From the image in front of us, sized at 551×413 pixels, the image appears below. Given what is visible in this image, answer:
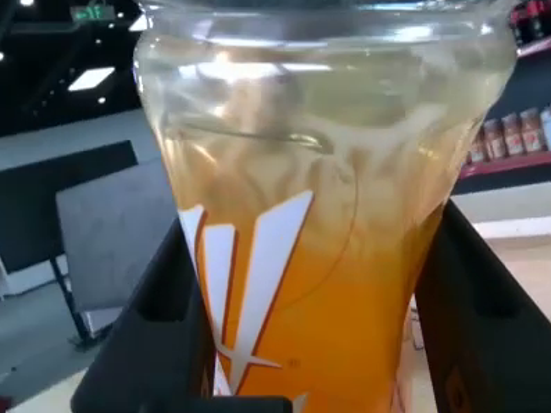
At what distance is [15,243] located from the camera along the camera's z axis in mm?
3590

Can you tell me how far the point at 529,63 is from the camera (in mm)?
1918

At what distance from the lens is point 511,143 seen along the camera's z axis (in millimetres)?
1934

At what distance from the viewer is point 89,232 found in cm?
94.6

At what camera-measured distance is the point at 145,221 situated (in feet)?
2.747

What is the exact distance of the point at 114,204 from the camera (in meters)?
0.897

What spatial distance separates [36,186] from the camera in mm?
3718
